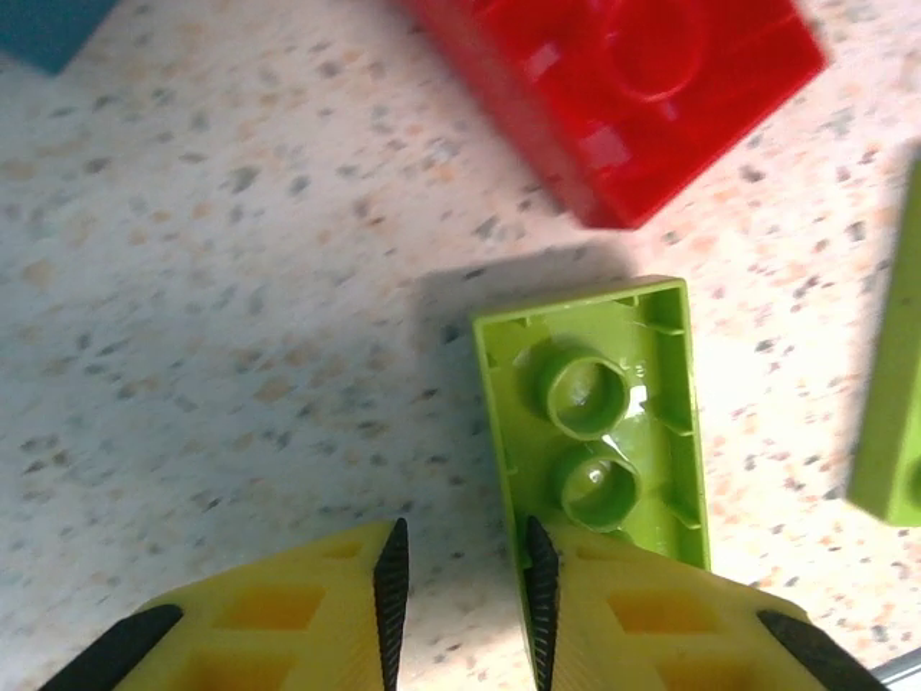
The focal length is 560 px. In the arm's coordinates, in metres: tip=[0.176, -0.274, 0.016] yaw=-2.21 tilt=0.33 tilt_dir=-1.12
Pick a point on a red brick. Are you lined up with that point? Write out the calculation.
Red brick: pixel (619, 87)
Going straight down, the gripper lands at: (462, 530)
Gap right in the picture ≈ 0.015 m
Gap up in the picture ≈ 0.069 m
Picture right, in the arm's axes = (cos(yaw), sin(yaw)) = (cos(-2.21), sin(-2.21)) = (-0.597, -0.803)
Picture up, in the arm's axes = (-sin(yaw), cos(yaw)) = (0.803, -0.597)
Move = gap right · picture right + gap up · picture up = 0.015 · (-0.597, -0.803) + 0.069 · (0.803, -0.597) = (0.046, -0.053) m
Target = tip + move = (0.176, -0.274) + (0.046, -0.053) = (0.222, -0.327) m
Distance to move = √(0.046² + (-0.053)²) = 0.070 m
Lined up (within 0.02 m)? 0.070 ≥ 0.02, so no
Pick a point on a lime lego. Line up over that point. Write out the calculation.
Lime lego: pixel (597, 418)
Going straight down, the gripper lands at: (462, 530)
Gap right in the picture ≈ 0.020 m
Gap up in the picture ≈ 0.024 m
Picture right, in the arm's axes = (cos(yaw), sin(yaw)) = (cos(-2.21), sin(-2.21)) = (-0.597, -0.803)
Picture up, in the arm's axes = (-sin(yaw), cos(yaw)) = (0.803, -0.597)
Move = gap right · picture right + gap up · picture up = 0.020 · (-0.597, -0.803) + 0.024 · (0.803, -0.597) = (0.007, -0.030) m
Target = tip + move = (0.176, -0.274) + (0.007, -0.030) = (0.183, -0.304) m
Distance to move = √(0.007² + (-0.030)²) = 0.031 m
Already lined up (within 0.02 m)? 0.031 ≥ 0.02, so no
